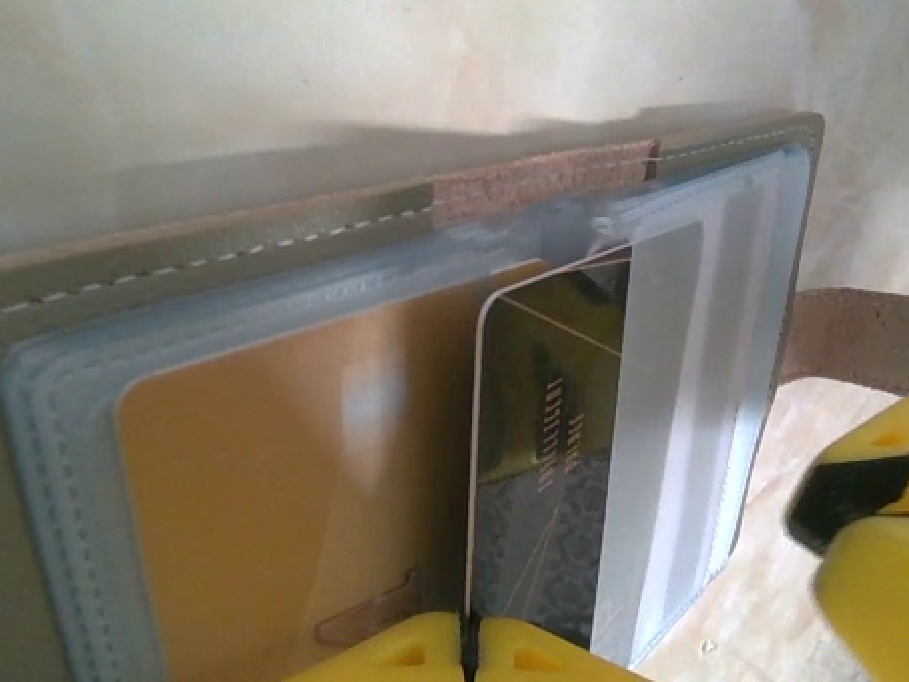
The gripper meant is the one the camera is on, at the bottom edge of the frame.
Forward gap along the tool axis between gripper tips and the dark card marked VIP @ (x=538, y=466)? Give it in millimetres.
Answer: The dark card marked VIP @ (x=538, y=466) is 14 mm ahead.
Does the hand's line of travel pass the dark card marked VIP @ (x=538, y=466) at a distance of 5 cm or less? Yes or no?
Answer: yes
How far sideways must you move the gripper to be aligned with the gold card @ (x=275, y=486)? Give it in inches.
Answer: Maybe 0.8 in left.
